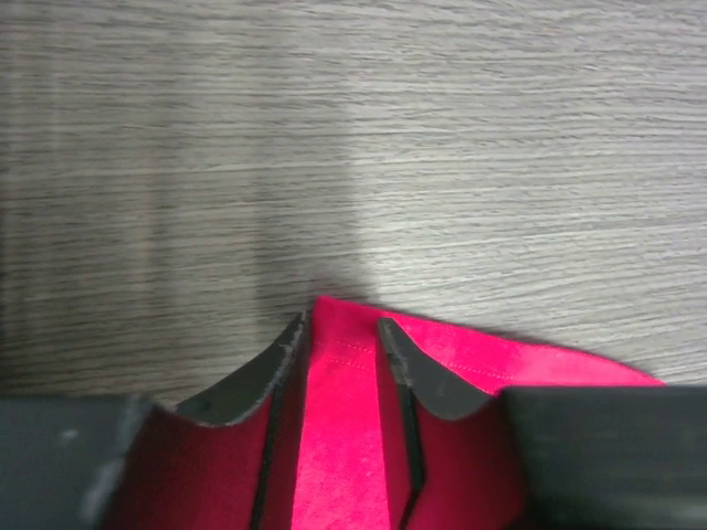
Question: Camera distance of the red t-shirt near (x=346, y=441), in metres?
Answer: 0.164 metres

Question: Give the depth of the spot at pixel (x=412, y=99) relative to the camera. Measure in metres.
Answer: 0.143 metres

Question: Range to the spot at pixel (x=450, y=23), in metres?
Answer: 0.140 metres

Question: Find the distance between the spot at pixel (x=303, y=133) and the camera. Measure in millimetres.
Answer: 138 millimetres

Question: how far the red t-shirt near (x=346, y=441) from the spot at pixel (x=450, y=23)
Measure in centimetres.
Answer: 15.1 centimetres

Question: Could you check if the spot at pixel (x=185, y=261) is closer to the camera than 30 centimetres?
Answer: yep

